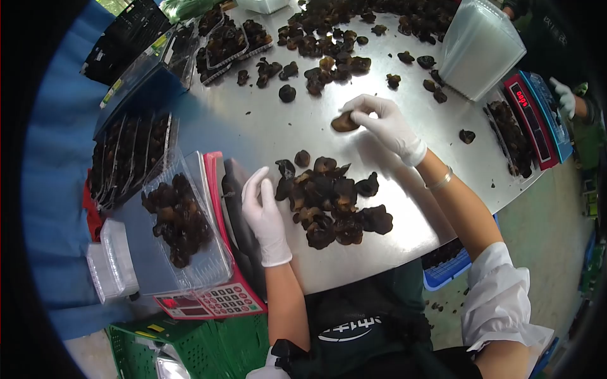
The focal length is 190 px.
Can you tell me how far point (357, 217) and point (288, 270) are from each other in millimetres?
147

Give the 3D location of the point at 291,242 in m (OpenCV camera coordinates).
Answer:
(-0.050, 0.097, 0.365)

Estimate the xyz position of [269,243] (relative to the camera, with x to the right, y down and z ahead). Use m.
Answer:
(-0.075, 0.079, 0.290)

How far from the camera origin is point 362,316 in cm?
32.2

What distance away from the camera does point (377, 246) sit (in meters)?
0.326

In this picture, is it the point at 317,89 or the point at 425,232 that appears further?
the point at 317,89

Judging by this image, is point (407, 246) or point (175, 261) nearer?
point (175, 261)

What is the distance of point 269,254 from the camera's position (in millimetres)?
291

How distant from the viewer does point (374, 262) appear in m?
0.324

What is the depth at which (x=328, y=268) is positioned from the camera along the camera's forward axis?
33.5 cm

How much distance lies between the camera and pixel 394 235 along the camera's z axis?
327mm

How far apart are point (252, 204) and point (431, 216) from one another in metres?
0.320

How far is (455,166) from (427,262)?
34.74 inches

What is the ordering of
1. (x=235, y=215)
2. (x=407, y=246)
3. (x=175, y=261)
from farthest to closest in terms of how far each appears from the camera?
(x=235, y=215) > (x=407, y=246) > (x=175, y=261)

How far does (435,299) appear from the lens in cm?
102.2

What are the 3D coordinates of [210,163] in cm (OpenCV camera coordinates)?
(-19.4, -5.3, 31.2)

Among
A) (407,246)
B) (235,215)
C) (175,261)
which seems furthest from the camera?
(235,215)

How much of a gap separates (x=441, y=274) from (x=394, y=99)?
36.98 inches

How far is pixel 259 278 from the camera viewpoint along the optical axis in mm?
346

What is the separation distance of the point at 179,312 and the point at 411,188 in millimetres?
585

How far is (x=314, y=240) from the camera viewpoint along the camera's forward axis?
31.6cm

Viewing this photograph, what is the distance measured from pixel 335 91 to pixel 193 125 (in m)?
0.380
